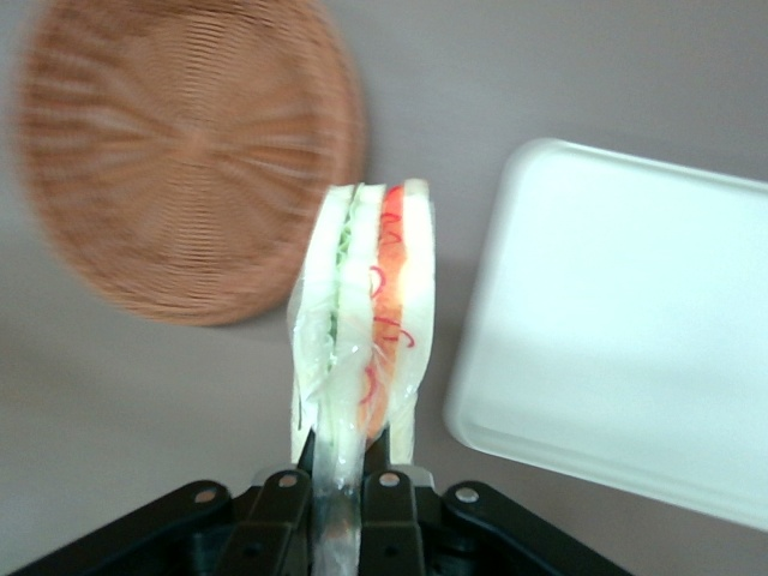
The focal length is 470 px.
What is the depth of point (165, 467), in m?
0.466
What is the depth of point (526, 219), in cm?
37.7
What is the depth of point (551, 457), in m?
0.405
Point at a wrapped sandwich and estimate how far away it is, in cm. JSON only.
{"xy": [363, 337], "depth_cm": 14.0}
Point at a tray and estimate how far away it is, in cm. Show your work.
Location: (624, 325)
Opposite edges: (602, 484), (681, 167)
Apparent span = √((681 - 602)² + (484 - 167)²) = 327 px
True span ≈ 26.9 cm
Distance = focal length × true span / apparent span = 470 × 26.9 / 327 = 38.7 cm
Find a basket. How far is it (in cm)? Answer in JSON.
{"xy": [181, 157], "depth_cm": 40.0}
